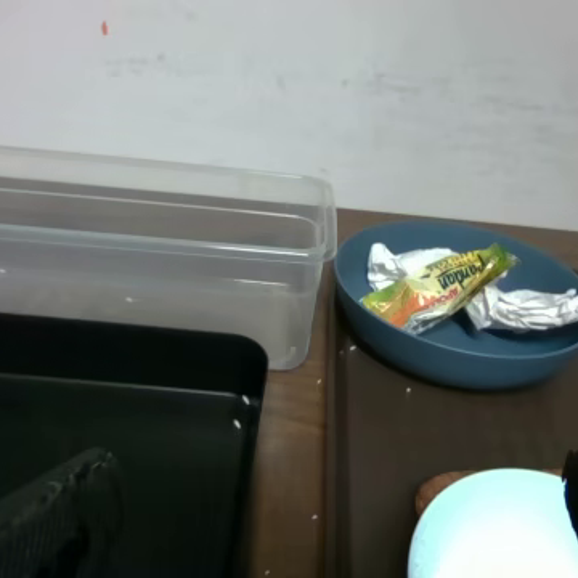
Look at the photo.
[request] Tell the distance of the fingers tips to the blue plate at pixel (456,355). [centimetres]
[reply] 25.4
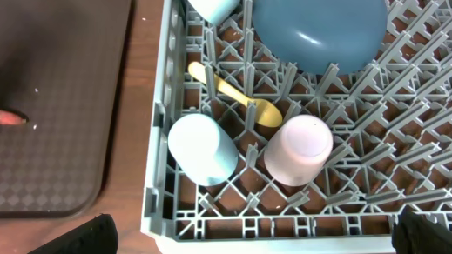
[request] Tell the distance of the fingers tips to the cup at pixel (203,149). [centimetres]
[reply] 20.6
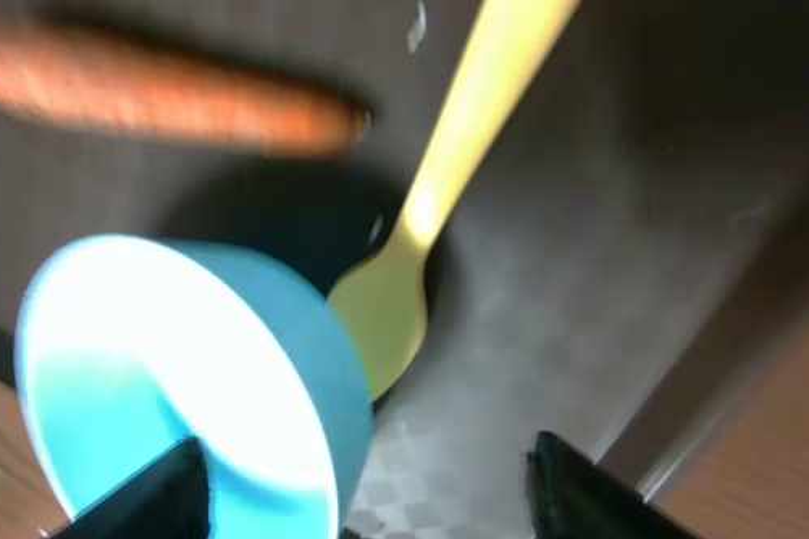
[request] Tell the distance of the fingers tips to the carrot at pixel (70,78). [centimetres]
[reply] 15.0
